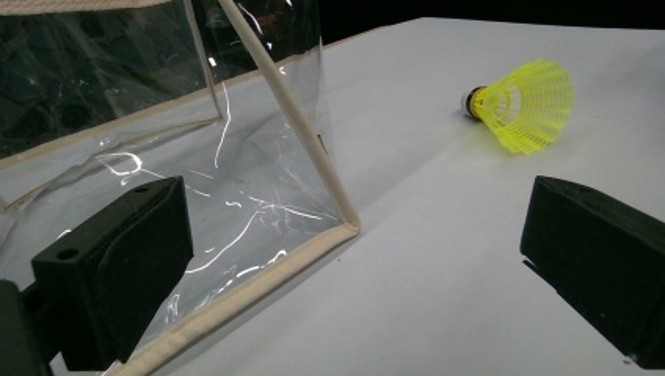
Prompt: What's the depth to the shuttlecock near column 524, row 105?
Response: 0.261 metres

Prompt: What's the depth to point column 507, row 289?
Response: 0.163 metres

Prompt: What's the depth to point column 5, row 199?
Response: 0.282 metres

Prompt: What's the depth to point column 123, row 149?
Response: 0.328 metres

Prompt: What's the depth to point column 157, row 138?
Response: 0.339 metres

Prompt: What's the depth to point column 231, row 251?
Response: 0.203 metres

